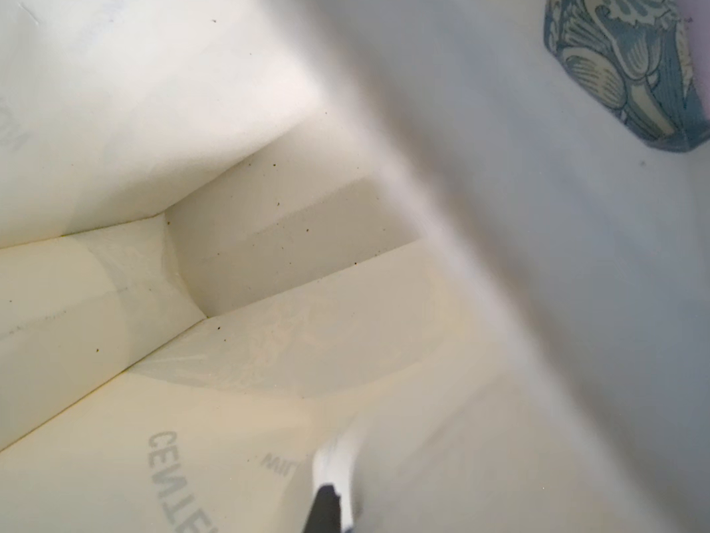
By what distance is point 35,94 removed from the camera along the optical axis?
181mm

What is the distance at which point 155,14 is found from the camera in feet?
0.571

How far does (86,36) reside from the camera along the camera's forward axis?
169 millimetres

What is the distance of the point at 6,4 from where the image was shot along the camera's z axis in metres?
0.140

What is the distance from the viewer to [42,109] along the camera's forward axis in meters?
0.189

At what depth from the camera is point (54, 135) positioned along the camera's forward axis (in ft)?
0.671

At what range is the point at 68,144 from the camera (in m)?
0.213

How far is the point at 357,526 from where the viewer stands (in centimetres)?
8.3

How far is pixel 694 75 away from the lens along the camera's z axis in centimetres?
19.7
